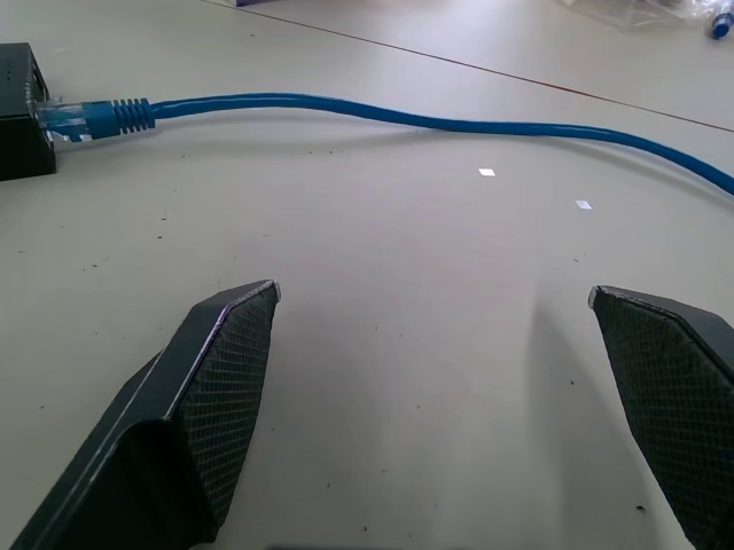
range offset the surface at (505,528) behind the surface at (146,387) = 2.3 cm
nearer the camera, the surface at (369,448) or the surface at (168,368) = The surface at (168,368)
the surface at (356,131) camera depth = 16.2 cm
camera range to the surface at (700,448) = 6.5 cm
